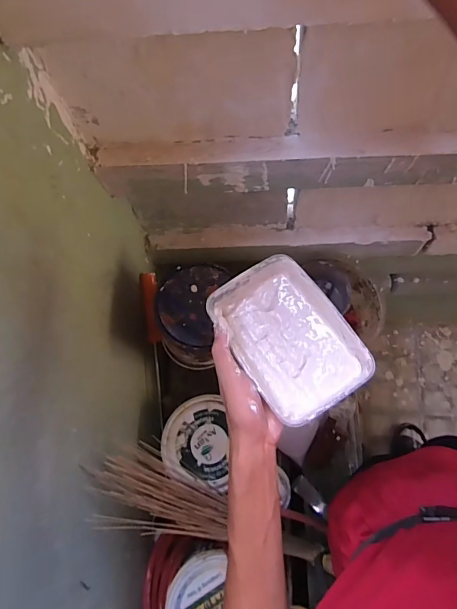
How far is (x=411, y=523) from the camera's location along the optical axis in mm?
431

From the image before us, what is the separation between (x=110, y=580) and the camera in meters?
0.64

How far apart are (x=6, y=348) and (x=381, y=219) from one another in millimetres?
679

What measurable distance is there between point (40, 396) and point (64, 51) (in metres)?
0.38

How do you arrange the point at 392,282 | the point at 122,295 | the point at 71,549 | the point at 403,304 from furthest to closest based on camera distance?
the point at 403,304 > the point at 392,282 > the point at 122,295 > the point at 71,549

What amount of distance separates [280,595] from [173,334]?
1.235ft

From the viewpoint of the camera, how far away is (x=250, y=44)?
0.43 meters

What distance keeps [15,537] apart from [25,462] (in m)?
0.07

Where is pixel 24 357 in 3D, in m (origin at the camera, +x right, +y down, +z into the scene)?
(-0.213, 0.055, 0.436)

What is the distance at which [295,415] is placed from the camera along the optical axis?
16.48 inches

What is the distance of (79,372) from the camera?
1.845 ft

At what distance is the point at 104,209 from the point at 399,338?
4.051ft

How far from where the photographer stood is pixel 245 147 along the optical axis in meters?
0.57

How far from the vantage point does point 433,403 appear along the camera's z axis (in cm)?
142.6

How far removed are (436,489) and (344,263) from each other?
0.51 metres

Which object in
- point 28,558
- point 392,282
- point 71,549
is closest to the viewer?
point 28,558

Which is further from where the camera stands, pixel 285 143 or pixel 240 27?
pixel 285 143

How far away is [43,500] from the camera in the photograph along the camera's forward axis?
18.41 inches

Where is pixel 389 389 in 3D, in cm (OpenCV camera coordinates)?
(58.8, 30.6, 145.6)

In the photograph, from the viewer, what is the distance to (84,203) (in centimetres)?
57.2

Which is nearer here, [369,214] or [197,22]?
[197,22]

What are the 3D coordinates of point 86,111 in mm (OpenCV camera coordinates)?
(-186, -254, 524)
